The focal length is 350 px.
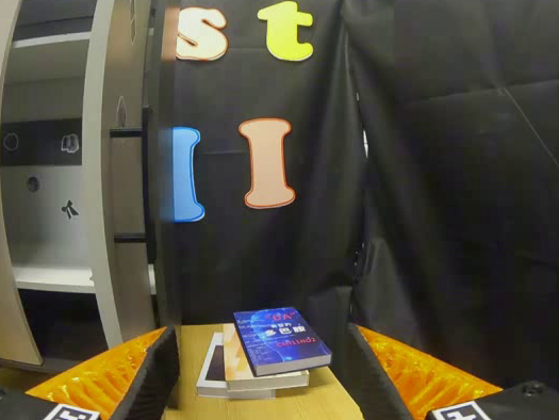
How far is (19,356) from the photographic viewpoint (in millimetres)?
460

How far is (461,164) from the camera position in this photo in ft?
2.146

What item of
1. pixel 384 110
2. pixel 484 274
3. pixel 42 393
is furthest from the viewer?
pixel 384 110

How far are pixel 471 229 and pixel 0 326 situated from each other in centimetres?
95.9

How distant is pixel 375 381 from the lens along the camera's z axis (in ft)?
0.342

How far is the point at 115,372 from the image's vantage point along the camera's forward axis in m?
0.101

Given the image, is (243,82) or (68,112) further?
(243,82)

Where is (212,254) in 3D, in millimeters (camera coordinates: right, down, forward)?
(-203, 155, 1025)

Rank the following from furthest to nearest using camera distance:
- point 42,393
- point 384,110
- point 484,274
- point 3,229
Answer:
1. point 384,110
2. point 484,274
3. point 3,229
4. point 42,393

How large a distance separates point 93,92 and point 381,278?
962mm

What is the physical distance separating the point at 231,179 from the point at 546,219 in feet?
2.719

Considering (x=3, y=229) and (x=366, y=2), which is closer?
(x=3, y=229)

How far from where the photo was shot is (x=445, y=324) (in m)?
0.732

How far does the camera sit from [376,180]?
0.971 m

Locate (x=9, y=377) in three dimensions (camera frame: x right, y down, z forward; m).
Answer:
(-0.575, 0.432, 0.480)

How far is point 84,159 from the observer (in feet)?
0.695

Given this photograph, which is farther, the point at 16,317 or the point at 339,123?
the point at 339,123

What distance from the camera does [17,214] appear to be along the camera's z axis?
25.80 inches

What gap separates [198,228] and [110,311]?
0.772 m

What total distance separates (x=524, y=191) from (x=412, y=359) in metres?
0.579

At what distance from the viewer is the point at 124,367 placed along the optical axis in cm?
10.6

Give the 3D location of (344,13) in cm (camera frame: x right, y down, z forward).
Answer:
(23.3, -75.1, 97.6)

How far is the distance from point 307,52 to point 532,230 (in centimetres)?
88.0
